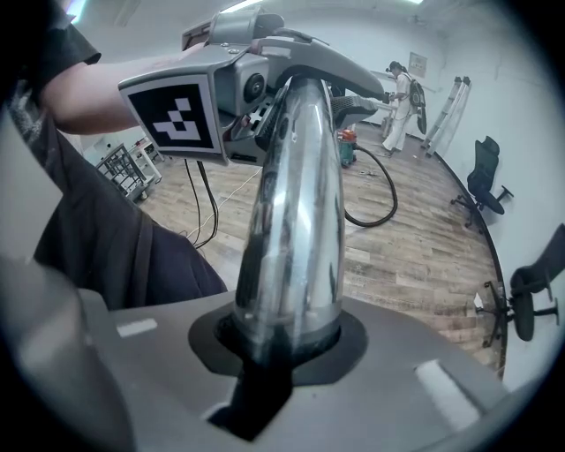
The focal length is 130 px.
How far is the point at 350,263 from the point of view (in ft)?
2.809

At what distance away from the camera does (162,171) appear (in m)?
2.246

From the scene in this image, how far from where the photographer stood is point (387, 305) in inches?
25.26

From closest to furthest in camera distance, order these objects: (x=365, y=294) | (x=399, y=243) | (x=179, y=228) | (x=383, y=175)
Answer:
(x=365, y=294)
(x=399, y=243)
(x=179, y=228)
(x=383, y=175)

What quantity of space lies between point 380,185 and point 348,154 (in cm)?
53.9

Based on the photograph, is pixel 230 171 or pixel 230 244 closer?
pixel 230 244

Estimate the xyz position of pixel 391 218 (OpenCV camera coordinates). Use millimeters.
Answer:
(1015, -24, 1031)

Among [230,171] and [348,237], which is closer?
[348,237]

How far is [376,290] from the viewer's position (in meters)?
0.716

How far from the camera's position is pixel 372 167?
1.518 meters

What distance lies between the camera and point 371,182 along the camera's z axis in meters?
1.341

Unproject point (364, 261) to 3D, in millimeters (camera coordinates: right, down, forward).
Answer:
(592, 291, 847)

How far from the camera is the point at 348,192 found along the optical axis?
1.272 meters

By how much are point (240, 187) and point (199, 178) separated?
30.87 inches

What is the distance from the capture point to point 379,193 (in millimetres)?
1225

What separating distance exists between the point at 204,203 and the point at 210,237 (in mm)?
522

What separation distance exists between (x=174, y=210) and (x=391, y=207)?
2416 mm

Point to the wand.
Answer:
(296, 204)
